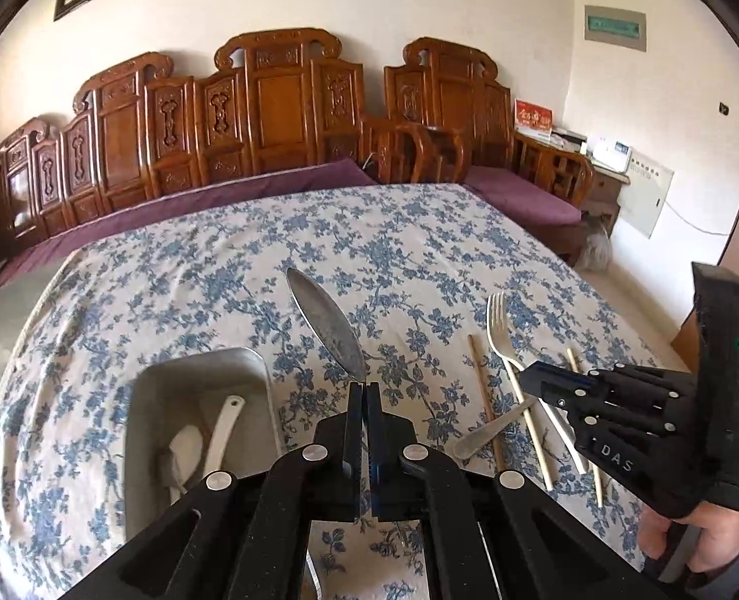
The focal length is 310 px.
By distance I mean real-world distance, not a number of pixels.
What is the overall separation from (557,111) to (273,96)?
5.401 feet

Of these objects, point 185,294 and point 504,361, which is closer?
point 504,361

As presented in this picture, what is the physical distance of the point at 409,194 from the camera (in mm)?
650

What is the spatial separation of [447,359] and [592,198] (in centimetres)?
145.6

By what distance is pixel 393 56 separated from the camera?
1074 millimetres

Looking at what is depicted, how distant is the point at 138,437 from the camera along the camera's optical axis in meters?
0.17

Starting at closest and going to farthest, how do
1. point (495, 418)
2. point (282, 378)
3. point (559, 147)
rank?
point (495, 418) < point (282, 378) < point (559, 147)

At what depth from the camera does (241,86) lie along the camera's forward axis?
0.94 m

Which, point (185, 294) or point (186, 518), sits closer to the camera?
point (186, 518)

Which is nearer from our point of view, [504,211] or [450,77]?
[504,211]

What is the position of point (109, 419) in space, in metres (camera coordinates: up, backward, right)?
(-0.117, -0.210, -0.264)

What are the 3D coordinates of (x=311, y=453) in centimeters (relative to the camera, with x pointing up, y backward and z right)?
(-4.2, -7.5, -1.6)

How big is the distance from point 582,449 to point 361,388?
0.12 m

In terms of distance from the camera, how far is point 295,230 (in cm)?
49.9

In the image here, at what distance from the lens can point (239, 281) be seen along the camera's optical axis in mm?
388

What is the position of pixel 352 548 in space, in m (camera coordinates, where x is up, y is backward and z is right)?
(-0.172, -0.163, -0.011)

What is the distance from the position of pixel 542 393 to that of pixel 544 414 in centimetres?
11.3

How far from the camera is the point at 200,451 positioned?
0.662 ft

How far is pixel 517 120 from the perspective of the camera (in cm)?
132.6

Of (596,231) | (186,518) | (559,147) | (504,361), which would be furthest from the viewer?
(596,231)

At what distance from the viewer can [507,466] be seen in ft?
0.70

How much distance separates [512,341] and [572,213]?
38.59 inches

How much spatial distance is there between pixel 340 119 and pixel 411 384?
3.945 ft
